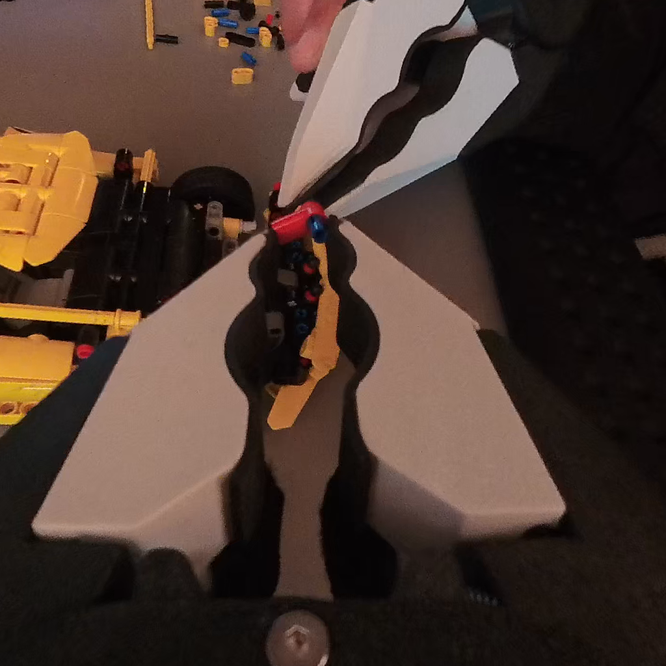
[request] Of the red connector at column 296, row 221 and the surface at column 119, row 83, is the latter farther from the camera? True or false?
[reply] True.
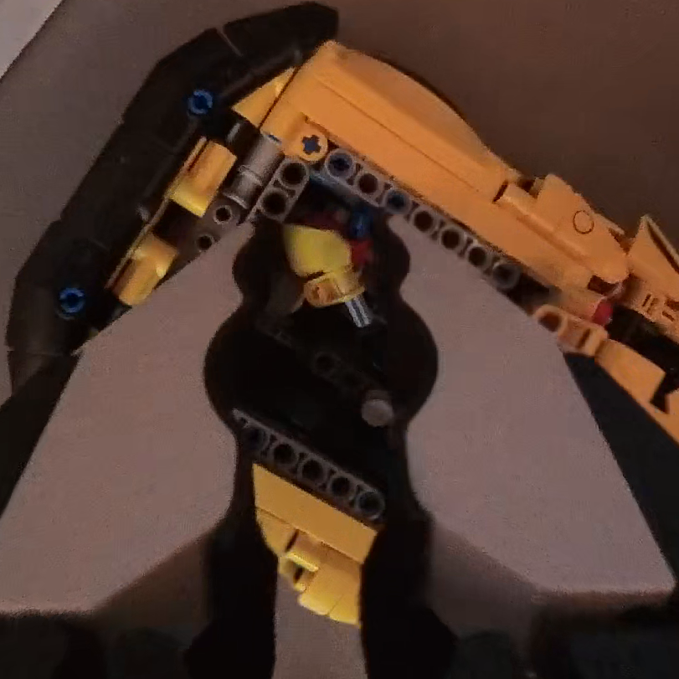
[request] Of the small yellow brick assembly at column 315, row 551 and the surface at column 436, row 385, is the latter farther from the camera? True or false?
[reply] False.
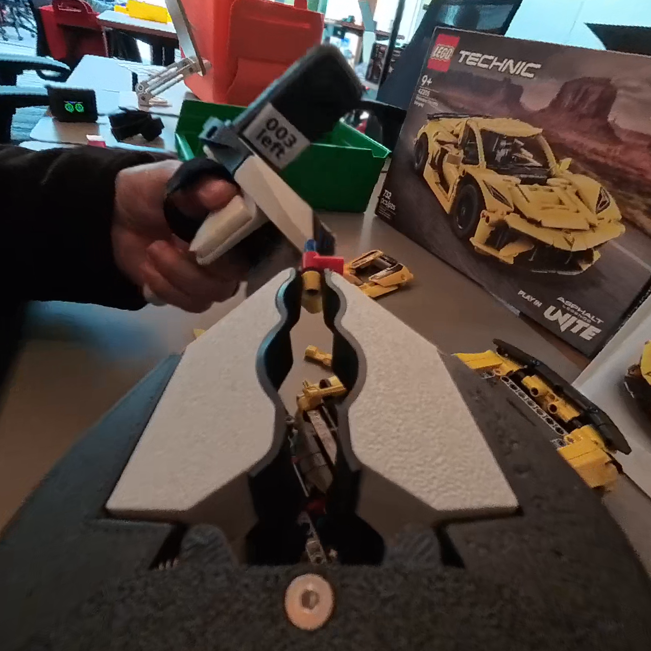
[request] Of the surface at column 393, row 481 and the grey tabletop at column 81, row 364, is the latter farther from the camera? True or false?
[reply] True.
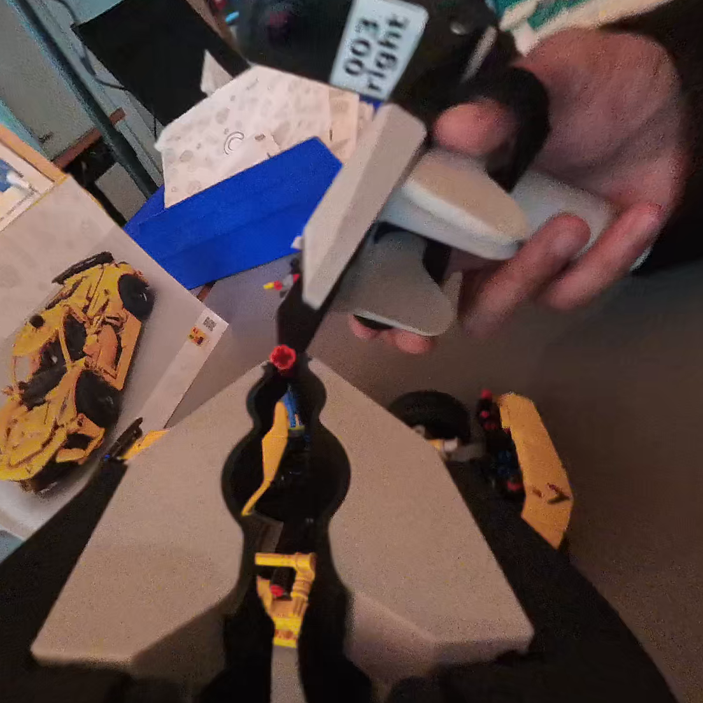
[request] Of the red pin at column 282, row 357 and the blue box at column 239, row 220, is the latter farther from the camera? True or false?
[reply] True.
